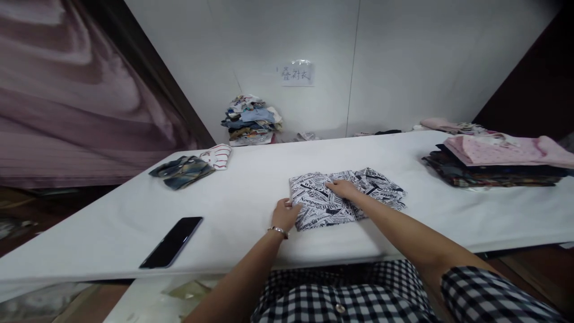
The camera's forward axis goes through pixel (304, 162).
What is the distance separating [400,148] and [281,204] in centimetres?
77.0

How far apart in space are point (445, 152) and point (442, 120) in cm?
154.5

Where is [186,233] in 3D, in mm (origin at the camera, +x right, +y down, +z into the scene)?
(-358, 285, 421)

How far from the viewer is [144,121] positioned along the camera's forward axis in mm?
1160

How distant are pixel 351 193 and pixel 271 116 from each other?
1.127 meters

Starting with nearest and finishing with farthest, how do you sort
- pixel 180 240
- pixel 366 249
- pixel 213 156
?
pixel 366 249
pixel 180 240
pixel 213 156

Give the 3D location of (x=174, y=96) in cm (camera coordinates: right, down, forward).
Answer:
(-142.6, -95.7, 153.1)

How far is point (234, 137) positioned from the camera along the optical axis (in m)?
1.218

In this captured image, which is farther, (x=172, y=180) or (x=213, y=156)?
(x=213, y=156)

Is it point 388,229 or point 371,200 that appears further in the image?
point 371,200

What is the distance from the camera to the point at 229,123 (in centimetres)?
119.1

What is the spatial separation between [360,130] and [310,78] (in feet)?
2.898

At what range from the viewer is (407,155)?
0.726 metres

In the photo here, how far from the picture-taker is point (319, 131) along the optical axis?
5.145 ft

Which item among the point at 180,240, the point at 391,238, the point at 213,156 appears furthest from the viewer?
the point at 213,156

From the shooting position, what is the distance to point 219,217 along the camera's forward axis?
0.462 m

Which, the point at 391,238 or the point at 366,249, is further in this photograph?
the point at 366,249

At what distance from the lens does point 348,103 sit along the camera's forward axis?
1.452 m

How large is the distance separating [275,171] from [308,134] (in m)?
1.032

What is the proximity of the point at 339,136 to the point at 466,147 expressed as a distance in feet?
3.982

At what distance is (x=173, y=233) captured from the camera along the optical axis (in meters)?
0.421

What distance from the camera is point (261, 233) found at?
0.404 m

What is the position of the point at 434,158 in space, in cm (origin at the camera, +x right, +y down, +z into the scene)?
(57.3, -2.1, 61.4)
